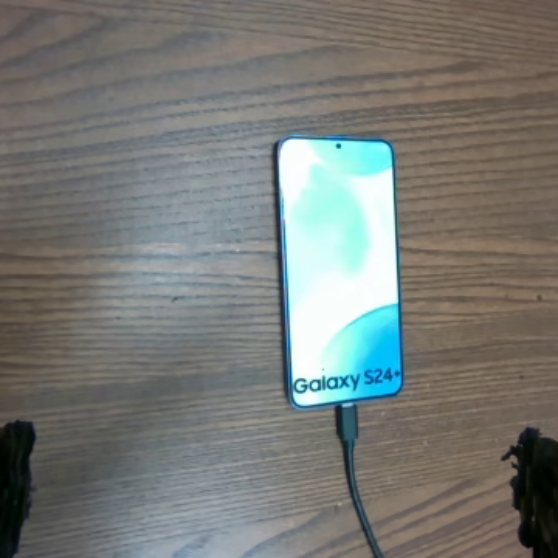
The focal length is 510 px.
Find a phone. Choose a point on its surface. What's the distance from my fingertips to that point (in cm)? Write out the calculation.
Where the fingertips would meet: at (276, 458), depth ≈ 9.5 cm
Phone: at (337, 196), depth ≈ 29.6 cm
Forward = object depth − fingertip depth = 29.6 − 9.5 = 20.1 cm
Right of the fingertips ≈ 3.4 cm
Down from the fingertips ≈ -8.3 cm
Total distance = √(forward² + right² + down²) = √(20.1² + 3.4² + (-8.3)²) = 22.0 cm
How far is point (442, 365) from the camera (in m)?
0.331
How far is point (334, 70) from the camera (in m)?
0.305
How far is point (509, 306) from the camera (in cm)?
34.9
